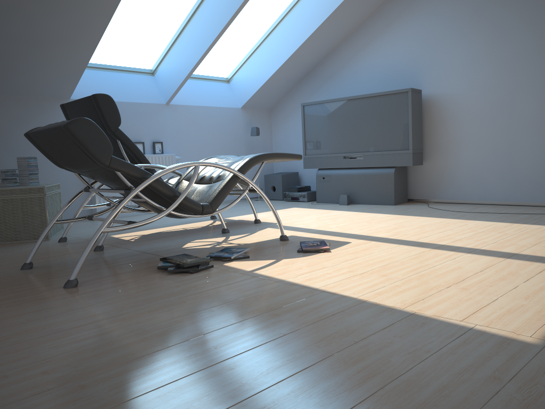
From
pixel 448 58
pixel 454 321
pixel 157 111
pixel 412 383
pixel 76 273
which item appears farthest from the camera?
pixel 157 111

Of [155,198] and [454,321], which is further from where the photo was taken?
[155,198]

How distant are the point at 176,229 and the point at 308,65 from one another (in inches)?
145

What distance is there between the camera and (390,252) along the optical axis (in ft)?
10.5

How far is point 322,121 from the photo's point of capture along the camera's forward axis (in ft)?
21.8

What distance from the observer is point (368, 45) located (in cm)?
659

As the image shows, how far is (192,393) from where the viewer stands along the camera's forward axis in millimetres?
1366

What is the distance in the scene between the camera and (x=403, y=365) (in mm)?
1483

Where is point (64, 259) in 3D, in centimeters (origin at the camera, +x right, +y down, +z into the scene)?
(-154, 40, 349)

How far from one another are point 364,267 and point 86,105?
263 cm

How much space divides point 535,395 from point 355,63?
608cm

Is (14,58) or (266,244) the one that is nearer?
(266,244)

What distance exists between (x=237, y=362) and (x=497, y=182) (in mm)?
4893

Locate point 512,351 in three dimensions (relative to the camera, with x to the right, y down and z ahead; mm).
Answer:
(786, 481, 1543)

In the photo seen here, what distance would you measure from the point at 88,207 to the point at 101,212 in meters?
1.02

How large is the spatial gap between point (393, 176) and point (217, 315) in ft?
14.4

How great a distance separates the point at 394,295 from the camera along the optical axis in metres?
2.21

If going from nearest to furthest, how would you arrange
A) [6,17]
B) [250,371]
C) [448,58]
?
[250,371] < [6,17] < [448,58]

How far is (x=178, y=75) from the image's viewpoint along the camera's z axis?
6354mm

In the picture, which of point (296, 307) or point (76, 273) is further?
point (76, 273)

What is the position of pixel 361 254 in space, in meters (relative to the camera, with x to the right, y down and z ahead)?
(0.60, 0.33, 3.16)

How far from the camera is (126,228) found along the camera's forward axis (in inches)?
113

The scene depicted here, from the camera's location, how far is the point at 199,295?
93.3 inches
